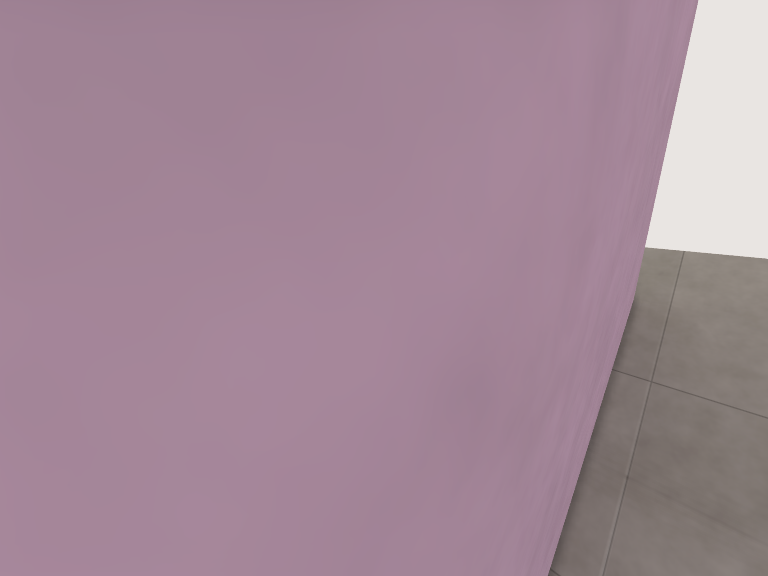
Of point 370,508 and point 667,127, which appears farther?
point 667,127

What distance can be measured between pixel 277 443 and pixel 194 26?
100 mm

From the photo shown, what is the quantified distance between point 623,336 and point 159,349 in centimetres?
200.3

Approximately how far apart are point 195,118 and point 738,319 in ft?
7.14

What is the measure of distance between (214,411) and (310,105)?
0.259ft

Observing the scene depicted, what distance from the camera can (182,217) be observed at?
0.06 metres

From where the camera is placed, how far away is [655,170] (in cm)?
92.3

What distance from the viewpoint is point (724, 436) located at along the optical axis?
3.946 ft

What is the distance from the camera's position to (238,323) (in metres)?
0.07

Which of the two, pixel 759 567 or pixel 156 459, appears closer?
pixel 156 459

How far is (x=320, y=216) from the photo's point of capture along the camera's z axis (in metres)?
0.09

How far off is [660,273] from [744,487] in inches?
40.49

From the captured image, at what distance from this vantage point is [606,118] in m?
0.31

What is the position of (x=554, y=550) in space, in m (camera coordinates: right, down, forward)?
(0.644, 0.992, 1.151)

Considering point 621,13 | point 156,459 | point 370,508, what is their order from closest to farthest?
1. point 156,459
2. point 370,508
3. point 621,13

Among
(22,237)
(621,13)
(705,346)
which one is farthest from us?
(705,346)

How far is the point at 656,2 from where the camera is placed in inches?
14.95

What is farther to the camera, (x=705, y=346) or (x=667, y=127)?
(x=705, y=346)

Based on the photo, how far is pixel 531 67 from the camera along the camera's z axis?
162 mm

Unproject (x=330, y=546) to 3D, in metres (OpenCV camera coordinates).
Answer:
(-0.021, 0.101, 0.119)

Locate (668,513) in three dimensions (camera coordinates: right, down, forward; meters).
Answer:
(1.064, 0.843, 1.139)

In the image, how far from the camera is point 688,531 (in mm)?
1093

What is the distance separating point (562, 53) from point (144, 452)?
0.27 m
